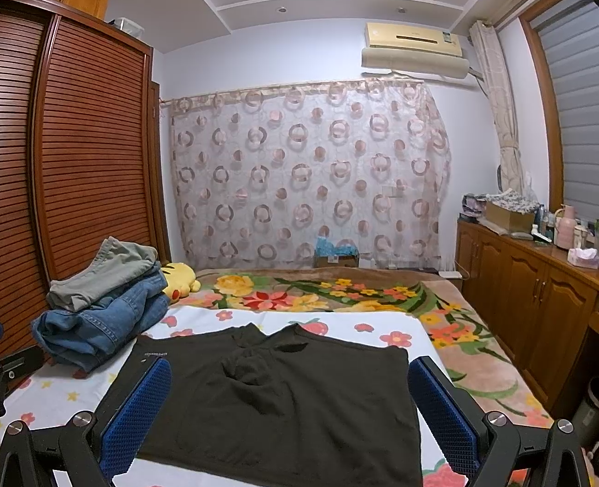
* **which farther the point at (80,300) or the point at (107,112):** The point at (107,112).
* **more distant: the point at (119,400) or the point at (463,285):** The point at (463,285).
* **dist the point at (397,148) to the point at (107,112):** 1.82 m.
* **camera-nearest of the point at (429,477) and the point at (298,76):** The point at (429,477).
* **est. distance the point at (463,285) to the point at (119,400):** 2.23 m.
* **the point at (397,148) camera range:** 1.95 m.
